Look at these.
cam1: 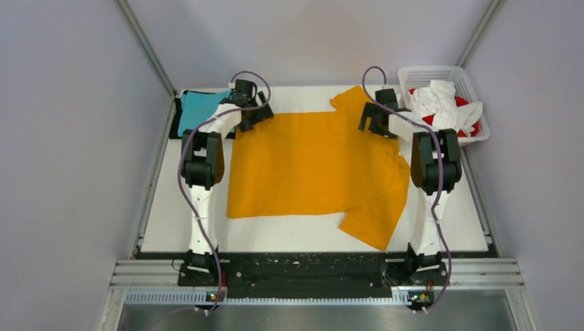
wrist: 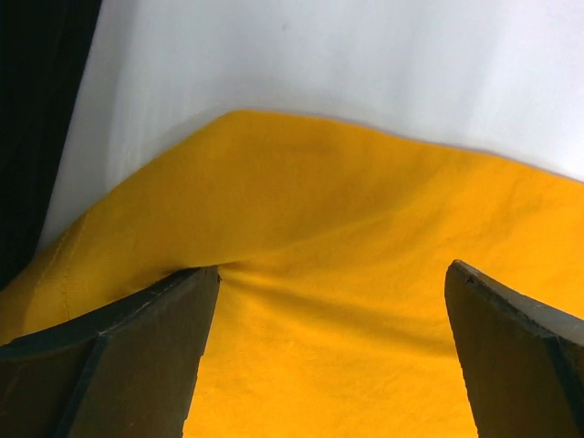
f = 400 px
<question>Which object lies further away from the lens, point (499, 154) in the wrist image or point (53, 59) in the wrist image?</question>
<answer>point (499, 154) in the wrist image</answer>
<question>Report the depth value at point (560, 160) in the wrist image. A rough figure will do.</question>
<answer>about 18 centimetres</answer>
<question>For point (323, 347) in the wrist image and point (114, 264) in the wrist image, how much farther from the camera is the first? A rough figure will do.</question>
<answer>about 4 centimetres</answer>
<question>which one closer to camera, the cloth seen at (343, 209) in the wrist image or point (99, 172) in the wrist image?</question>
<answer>point (99, 172) in the wrist image</answer>
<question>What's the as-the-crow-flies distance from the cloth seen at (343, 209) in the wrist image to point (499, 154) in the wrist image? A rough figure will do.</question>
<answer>about 8 centimetres</answer>
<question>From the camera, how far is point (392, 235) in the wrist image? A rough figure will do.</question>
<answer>about 17 centimetres</answer>
